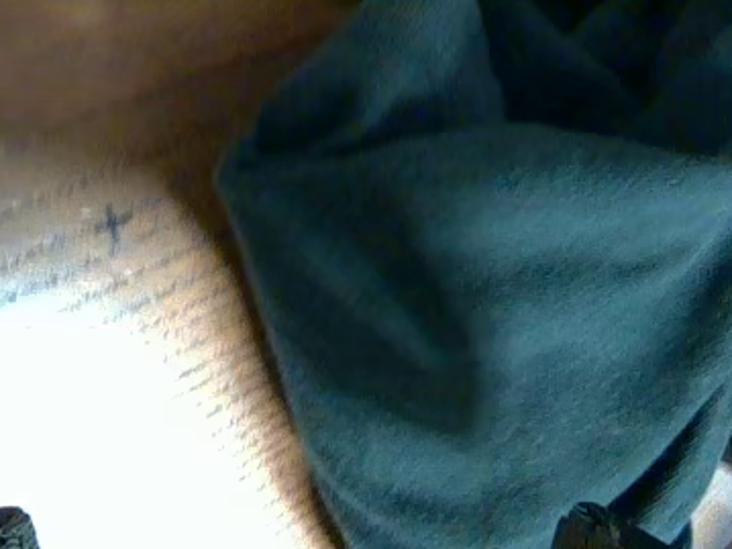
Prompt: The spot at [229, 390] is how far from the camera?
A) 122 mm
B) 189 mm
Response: A) 122 mm

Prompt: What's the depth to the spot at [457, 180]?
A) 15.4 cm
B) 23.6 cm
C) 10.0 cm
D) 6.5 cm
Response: C) 10.0 cm

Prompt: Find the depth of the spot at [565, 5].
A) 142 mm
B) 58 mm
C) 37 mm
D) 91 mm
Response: A) 142 mm

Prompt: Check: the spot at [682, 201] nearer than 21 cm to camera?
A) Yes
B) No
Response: A) Yes

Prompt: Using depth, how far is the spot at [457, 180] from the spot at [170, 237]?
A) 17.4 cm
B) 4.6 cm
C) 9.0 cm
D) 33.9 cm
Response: B) 4.6 cm

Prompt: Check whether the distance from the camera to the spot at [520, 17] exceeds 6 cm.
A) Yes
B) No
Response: A) Yes

